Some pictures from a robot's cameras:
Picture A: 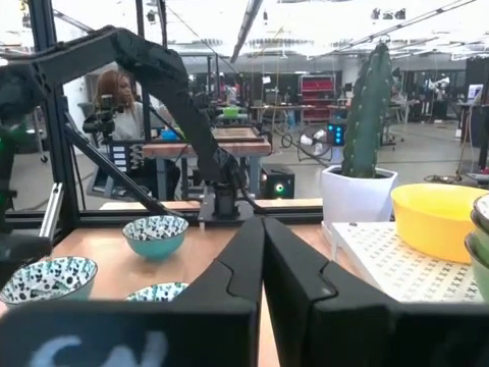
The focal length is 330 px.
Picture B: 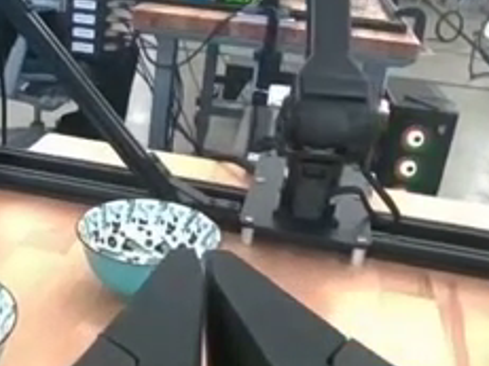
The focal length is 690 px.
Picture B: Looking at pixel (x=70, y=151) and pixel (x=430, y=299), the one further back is pixel (x=70, y=151).
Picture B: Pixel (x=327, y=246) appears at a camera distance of 0.73 meters.
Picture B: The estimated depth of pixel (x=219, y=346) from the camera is 0.09 meters.
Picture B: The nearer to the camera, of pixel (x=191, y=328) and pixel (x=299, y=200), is pixel (x=191, y=328).
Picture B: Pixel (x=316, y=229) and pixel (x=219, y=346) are 0.65 meters apart.
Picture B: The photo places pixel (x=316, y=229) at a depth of 0.74 meters.
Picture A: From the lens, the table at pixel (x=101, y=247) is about 0.71 meters away.
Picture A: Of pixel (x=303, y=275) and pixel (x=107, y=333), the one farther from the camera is pixel (x=303, y=275).
